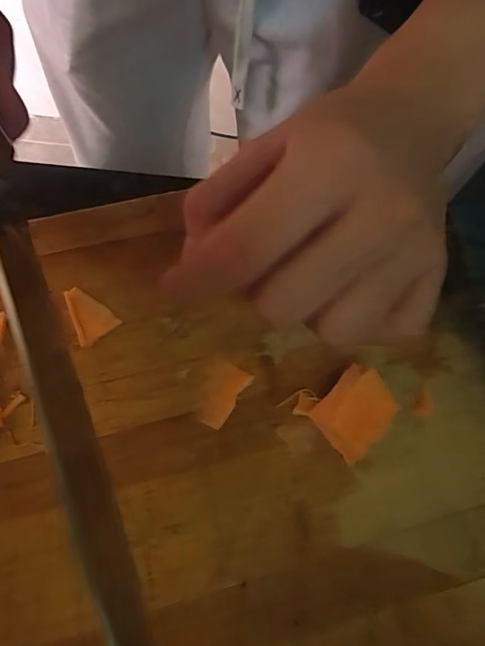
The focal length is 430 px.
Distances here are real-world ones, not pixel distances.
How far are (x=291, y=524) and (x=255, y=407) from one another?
48 millimetres

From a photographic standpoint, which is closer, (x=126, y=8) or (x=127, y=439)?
(x=127, y=439)

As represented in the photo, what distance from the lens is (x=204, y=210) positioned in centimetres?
16.1

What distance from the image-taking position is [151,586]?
16.3 cm

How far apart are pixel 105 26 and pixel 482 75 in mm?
341

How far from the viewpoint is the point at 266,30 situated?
370 millimetres

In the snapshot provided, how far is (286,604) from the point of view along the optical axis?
16.2cm

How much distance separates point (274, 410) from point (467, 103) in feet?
0.488

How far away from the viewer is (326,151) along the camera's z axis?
12.9 cm

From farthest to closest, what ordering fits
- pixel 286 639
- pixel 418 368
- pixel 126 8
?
pixel 126 8 > pixel 418 368 > pixel 286 639

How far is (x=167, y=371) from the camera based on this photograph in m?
0.188

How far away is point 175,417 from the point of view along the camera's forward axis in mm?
182

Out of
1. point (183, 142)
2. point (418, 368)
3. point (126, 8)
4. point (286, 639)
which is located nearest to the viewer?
point (286, 639)

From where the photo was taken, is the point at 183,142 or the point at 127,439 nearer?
the point at 127,439

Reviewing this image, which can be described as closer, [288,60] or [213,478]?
[213,478]

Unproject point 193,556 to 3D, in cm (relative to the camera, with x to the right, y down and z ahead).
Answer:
(-1.9, 8.9, 16.5)

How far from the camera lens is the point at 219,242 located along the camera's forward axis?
0.125 metres

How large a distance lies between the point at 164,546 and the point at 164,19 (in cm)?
41.5

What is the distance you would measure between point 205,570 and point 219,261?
11.8 cm

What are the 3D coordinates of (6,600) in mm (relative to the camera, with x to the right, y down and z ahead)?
(-86, 102, 158)

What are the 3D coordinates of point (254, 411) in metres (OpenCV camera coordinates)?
(0.005, 0.038, 0.184)

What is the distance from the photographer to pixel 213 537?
0.553 ft

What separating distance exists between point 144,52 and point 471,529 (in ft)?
1.496
